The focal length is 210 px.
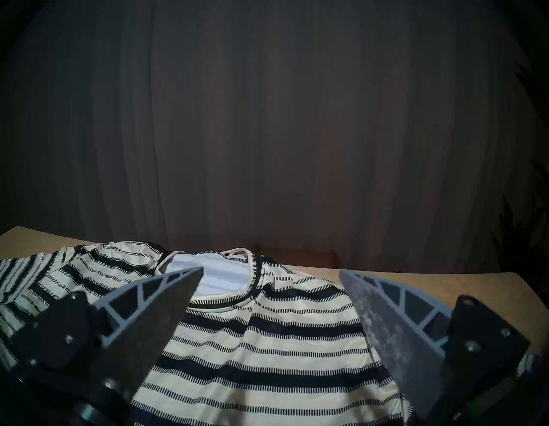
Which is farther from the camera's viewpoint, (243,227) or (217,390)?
(243,227)

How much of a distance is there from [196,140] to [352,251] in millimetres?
865

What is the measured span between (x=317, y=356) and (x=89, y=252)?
38.2cm

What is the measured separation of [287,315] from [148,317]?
199 mm

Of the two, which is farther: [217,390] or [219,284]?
[219,284]

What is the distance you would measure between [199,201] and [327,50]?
2.664 ft

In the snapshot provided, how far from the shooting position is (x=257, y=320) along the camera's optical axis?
22.2 cm

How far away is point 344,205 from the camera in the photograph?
89.4 centimetres

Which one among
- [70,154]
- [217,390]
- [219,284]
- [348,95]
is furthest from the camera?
[70,154]

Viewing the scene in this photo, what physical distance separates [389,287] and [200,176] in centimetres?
93.2

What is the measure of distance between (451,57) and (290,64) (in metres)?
0.641

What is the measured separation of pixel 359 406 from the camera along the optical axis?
136mm

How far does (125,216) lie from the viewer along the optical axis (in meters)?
1.009

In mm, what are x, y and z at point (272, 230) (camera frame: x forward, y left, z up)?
(988, -7, -90)

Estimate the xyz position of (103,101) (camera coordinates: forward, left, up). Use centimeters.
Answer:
(81.2, 76.9, 50.3)

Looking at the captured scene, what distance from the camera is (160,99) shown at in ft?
2.644

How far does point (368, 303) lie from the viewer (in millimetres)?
84

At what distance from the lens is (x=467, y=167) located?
0.742 meters

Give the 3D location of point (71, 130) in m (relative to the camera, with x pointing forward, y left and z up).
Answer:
(0.866, 1.024, 0.414)

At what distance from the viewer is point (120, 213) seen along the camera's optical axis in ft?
3.303

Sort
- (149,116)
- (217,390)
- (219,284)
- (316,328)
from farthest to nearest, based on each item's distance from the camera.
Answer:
(149,116)
(219,284)
(316,328)
(217,390)

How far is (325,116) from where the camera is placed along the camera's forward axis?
2.549 ft

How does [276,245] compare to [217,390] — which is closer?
[217,390]
